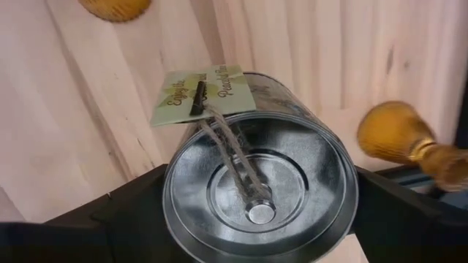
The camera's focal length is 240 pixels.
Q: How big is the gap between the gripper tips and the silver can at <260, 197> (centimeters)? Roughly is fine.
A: 2 cm
